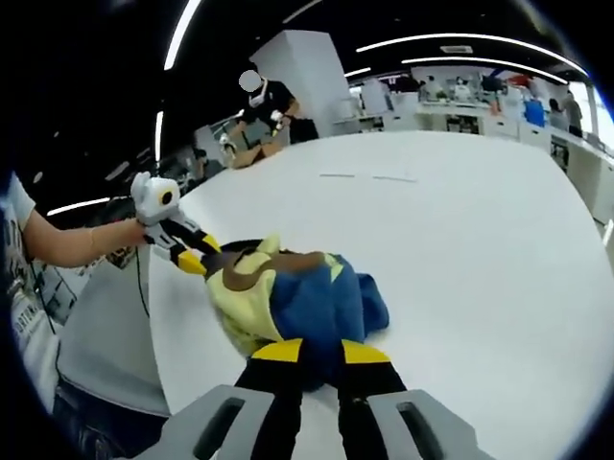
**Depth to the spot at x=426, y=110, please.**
166.2 cm, roughly.

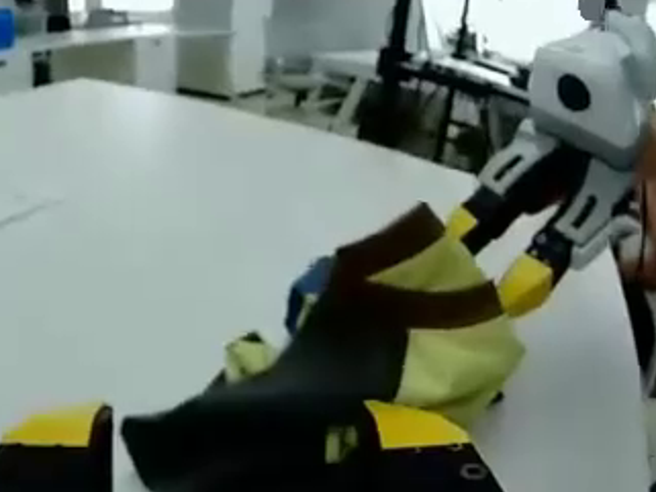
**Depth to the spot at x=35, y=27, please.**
234.5 cm, roughly.

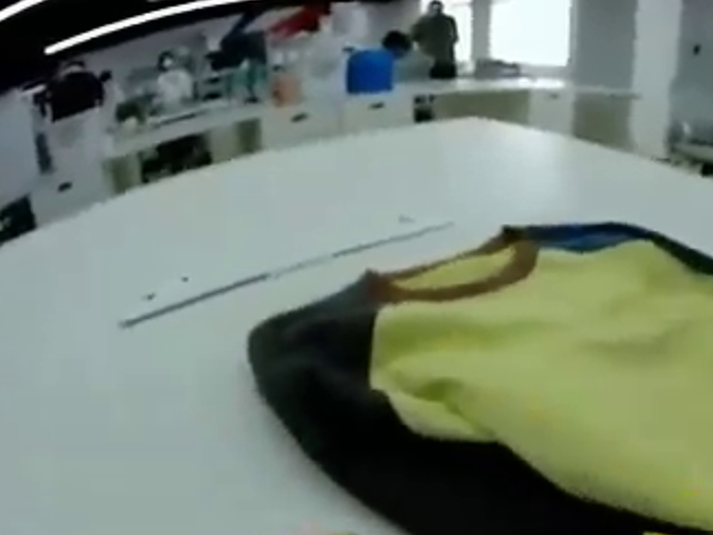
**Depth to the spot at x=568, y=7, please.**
395.4 cm, roughly.

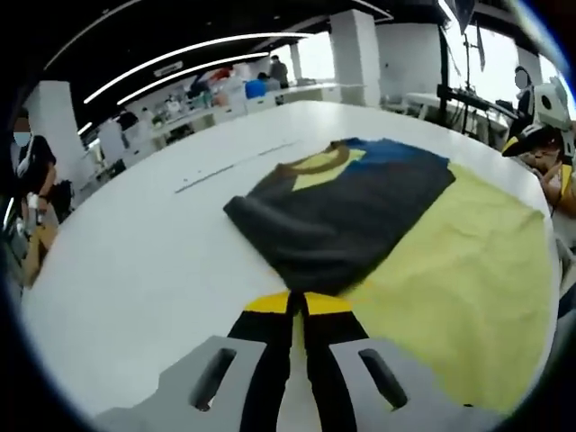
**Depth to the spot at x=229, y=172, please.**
33.1 cm, roughly.

